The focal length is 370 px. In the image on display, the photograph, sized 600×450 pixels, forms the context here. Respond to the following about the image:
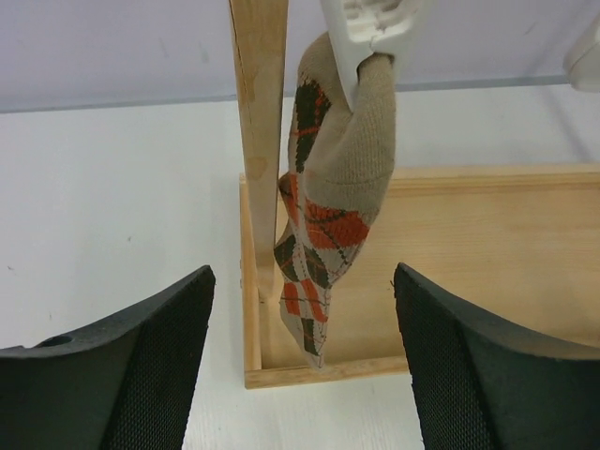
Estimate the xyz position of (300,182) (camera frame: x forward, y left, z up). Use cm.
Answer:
(17.0, 0.2, 2.0)

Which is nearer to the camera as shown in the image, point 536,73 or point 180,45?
point 180,45

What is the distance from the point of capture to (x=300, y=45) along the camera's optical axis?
0.510 metres

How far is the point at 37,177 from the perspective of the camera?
1.520ft

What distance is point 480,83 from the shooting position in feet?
2.034

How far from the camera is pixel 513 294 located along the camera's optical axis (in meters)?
0.457

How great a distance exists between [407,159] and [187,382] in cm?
47.7

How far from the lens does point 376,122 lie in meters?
0.091

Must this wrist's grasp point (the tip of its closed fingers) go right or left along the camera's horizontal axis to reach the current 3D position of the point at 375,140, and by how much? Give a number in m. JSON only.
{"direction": "right", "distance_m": 0.020}

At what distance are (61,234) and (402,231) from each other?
0.421 m

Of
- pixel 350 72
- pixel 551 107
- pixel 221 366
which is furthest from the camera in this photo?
pixel 551 107

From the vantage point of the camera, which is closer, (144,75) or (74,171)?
(74,171)

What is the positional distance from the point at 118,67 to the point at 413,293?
0.522m

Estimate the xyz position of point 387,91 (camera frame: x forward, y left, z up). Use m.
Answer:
(0.087, -0.020, 0.032)

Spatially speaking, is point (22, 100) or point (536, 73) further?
point (536, 73)

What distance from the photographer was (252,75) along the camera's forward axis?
12.6cm

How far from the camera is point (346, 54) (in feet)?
0.278

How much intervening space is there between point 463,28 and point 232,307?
50.8cm

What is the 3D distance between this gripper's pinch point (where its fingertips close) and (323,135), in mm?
60

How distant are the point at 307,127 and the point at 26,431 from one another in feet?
0.389

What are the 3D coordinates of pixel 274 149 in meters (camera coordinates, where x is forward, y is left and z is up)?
(0.166, 0.014, 0.035)

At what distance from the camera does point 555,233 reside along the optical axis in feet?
1.641

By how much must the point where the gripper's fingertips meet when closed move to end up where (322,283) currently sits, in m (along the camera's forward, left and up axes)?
(0.045, -0.011, -0.011)

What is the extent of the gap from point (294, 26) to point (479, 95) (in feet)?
1.079

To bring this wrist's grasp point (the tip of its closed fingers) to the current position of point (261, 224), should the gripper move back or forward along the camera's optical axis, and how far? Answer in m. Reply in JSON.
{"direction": "forward", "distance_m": 0.089}

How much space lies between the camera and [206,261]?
441 mm

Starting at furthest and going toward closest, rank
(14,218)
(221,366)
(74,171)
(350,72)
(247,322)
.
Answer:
(74,171), (14,218), (221,366), (247,322), (350,72)
